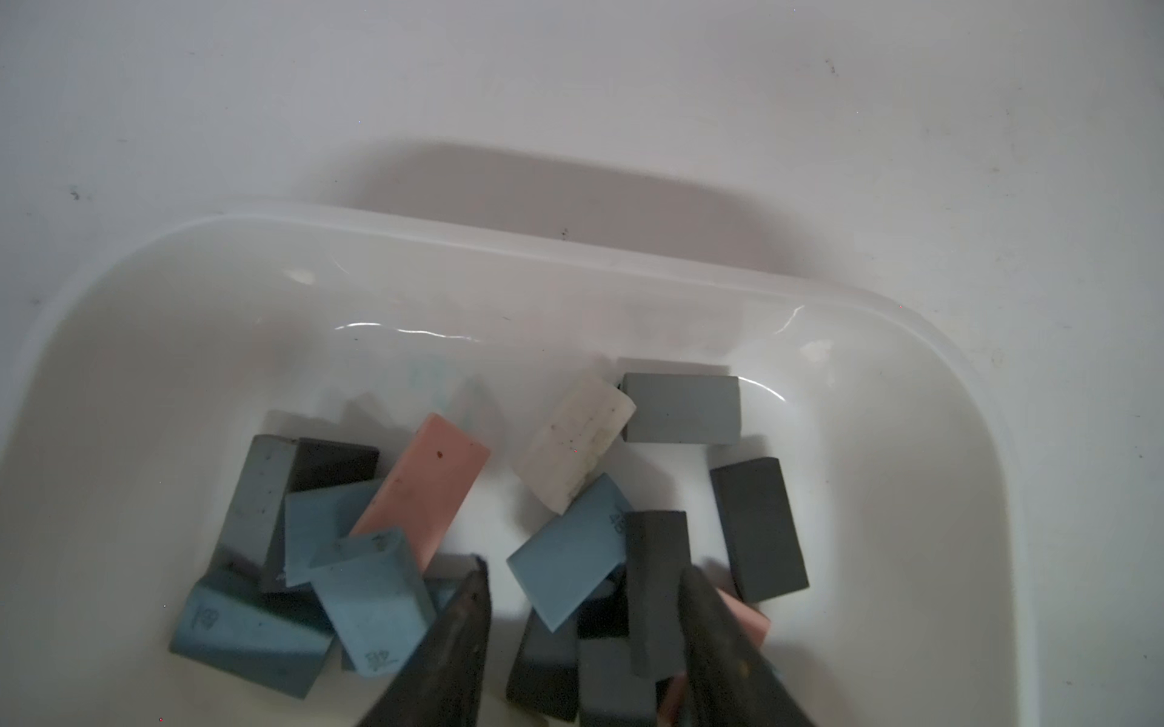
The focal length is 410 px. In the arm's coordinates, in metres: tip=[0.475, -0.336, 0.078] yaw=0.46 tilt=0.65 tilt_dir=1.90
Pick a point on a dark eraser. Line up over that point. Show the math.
Dark eraser: pixel (656, 591)
Where the gripper would land: (567, 537)
Error right in the image ≈ 0.031 m
Error up in the image ≈ -0.016 m
Image right, in the arm's axes = (cos(yaw), sin(yaw)) = (cos(0.46), sin(0.46)) = (0.896, 0.444)
Image up, in the arm's axes = (-sin(yaw), cos(yaw)) = (-0.444, 0.896)
Move = error right × image right + error up × image up = 0.031 × (0.896, 0.444) + (-0.016) × (-0.444, 0.896) = (0.035, -0.001) m
Goal = tip + move = (0.475, -0.336) + (0.035, -0.001) = (0.510, -0.337) m
Length of the move = √(0.035² + (-0.001)²) = 0.035 m
Lined up already (within 0.02 m)? 0.035 ≥ 0.02, so no
